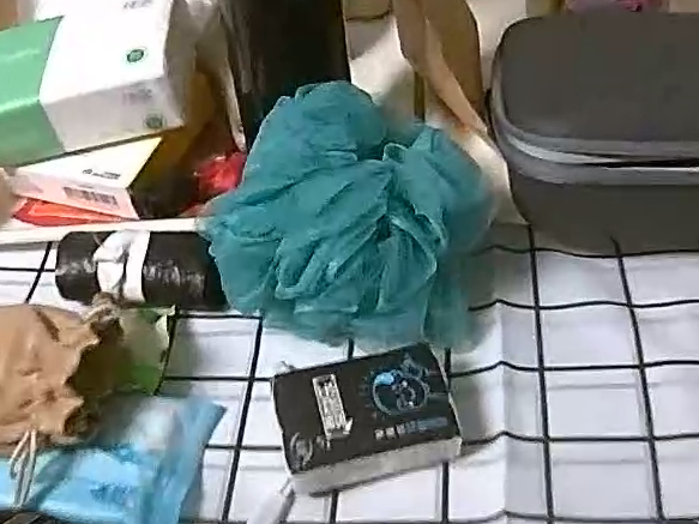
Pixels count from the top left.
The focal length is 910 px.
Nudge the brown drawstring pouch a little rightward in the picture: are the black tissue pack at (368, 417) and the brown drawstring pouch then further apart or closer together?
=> closer together
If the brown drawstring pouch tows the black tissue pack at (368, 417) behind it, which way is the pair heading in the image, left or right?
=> left
